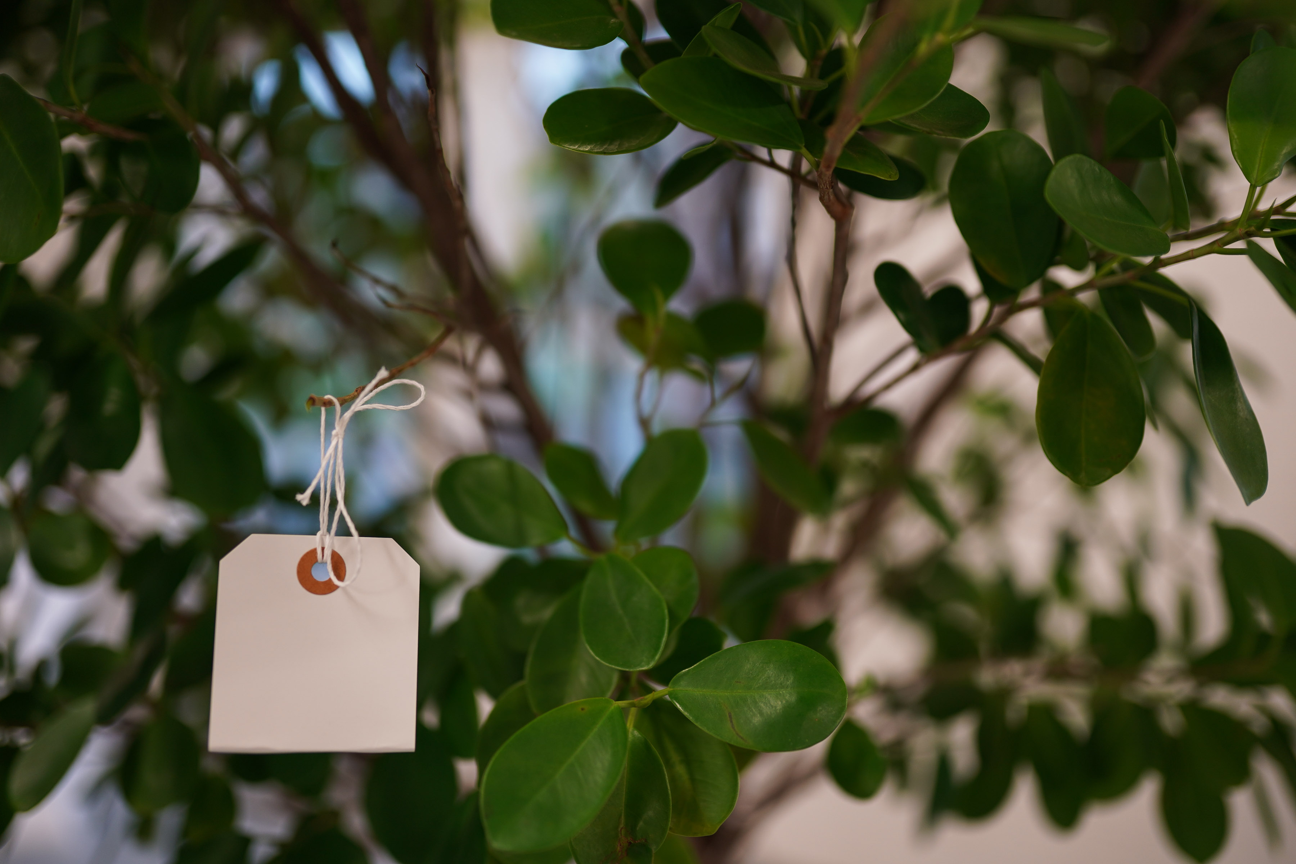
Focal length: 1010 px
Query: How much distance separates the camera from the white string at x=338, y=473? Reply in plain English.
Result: Looks like 0.285 metres.
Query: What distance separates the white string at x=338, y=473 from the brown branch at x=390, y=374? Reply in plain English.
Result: Approximately 0.033 metres.
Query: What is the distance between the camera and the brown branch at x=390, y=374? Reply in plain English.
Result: Roughly 0.277 metres from the viewpoint.
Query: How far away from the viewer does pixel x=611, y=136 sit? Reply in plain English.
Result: I'd say 0.285 metres.
